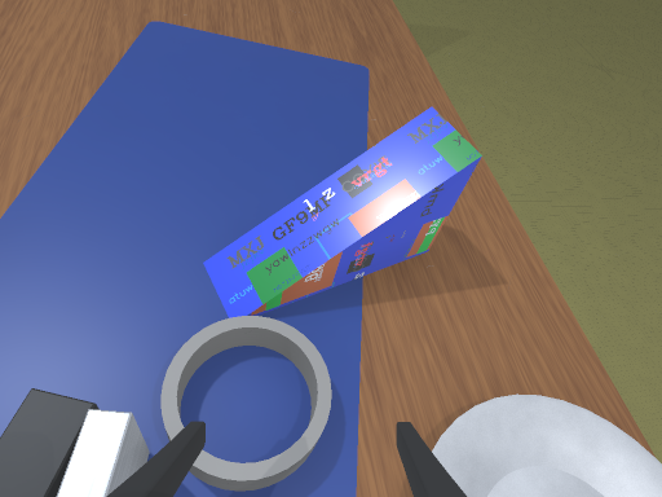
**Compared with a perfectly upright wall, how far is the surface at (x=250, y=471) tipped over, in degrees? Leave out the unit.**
90

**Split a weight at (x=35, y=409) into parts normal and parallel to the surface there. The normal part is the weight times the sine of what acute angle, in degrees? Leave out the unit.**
90

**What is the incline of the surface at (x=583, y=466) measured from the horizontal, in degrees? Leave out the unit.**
24

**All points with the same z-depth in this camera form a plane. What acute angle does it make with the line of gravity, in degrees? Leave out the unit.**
50

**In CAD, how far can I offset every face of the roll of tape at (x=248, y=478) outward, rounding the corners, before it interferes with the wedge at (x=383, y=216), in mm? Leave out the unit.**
8

